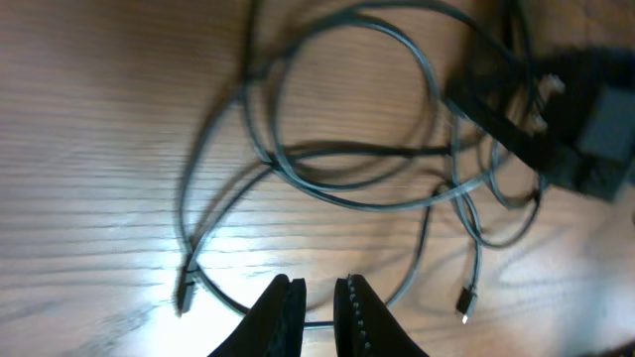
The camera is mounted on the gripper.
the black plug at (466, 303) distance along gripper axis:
132 millimetres
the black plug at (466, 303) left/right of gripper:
right
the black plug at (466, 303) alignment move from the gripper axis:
128 millimetres right; 148 millimetres down
